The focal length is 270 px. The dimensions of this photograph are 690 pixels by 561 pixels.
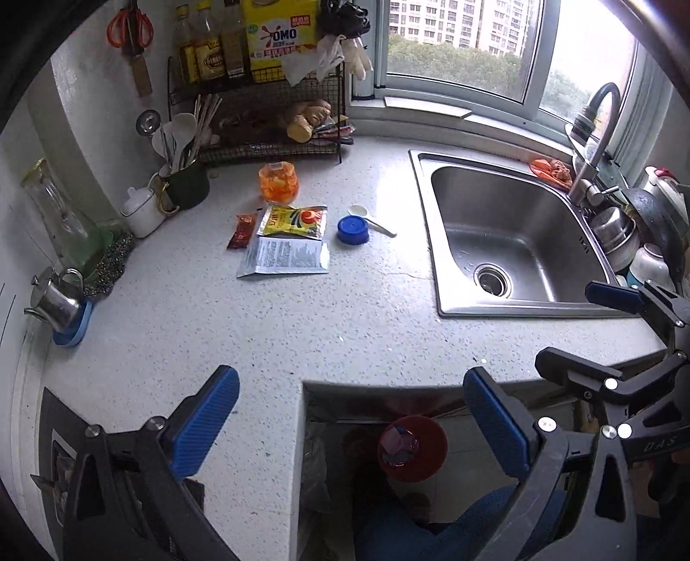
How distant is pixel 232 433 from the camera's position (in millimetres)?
221

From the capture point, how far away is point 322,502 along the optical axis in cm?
62.4

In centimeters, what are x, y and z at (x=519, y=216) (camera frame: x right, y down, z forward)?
(43.7, -19.3, 55.9)

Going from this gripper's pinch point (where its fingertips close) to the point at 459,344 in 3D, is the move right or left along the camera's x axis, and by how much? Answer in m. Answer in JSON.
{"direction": "right", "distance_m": 0.123}

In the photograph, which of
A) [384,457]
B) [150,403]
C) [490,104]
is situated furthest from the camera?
[384,457]

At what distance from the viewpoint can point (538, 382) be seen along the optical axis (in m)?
0.24

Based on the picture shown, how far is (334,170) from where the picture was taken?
0.46m

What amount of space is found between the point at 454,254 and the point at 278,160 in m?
0.45

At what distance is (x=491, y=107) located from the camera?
0.51m

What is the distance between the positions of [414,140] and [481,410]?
2.030 feet

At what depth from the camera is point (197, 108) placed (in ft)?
1.10

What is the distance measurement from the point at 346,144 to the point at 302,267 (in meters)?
0.30

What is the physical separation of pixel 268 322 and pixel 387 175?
1.096 ft

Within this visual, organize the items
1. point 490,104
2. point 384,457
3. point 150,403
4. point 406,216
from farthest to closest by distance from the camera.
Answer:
point 384,457 → point 490,104 → point 406,216 → point 150,403

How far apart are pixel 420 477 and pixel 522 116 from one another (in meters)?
1.10

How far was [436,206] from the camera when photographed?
403 mm

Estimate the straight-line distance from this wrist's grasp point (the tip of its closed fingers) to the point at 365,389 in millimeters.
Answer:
141

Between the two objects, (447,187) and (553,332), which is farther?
(447,187)

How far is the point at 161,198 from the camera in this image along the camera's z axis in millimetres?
355

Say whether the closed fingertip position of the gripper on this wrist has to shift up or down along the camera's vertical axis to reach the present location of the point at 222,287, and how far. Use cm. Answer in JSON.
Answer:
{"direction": "up", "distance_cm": 4.0}

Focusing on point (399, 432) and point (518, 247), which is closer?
point (518, 247)

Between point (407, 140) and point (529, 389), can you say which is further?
point (407, 140)

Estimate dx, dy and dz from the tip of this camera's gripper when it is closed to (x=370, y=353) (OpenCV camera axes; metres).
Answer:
(0.022, 0.030, 0.140)

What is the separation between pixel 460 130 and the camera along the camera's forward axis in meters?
0.51

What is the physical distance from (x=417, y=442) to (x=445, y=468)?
0.654 feet

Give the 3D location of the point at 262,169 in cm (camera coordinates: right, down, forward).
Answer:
(-13.6, -19.1, 36.8)

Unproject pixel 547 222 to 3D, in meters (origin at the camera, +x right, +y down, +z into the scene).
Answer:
(0.505, -0.174, 0.516)
